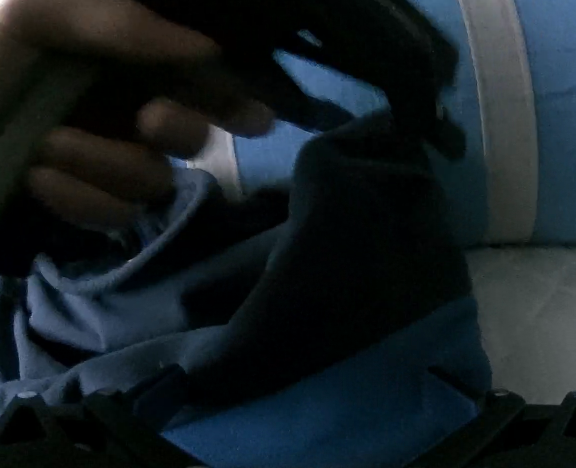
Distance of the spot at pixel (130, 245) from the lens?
286 mm

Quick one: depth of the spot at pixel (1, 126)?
91 mm

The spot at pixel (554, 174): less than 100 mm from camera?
no

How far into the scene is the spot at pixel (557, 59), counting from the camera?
187 mm

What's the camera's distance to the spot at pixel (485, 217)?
240 mm

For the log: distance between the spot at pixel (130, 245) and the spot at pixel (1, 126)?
204 mm

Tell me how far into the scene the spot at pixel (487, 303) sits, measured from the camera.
203 mm

